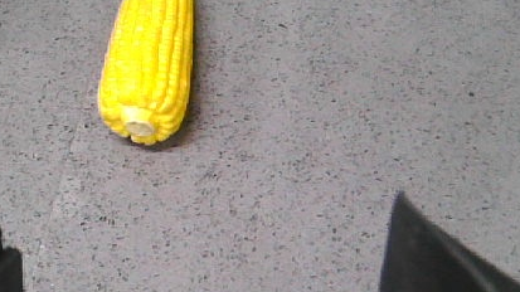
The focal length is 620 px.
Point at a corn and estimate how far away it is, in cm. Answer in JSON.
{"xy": [150, 49], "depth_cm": 35.4}
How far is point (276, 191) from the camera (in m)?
0.341
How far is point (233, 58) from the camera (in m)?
0.414
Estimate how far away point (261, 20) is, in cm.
43.8
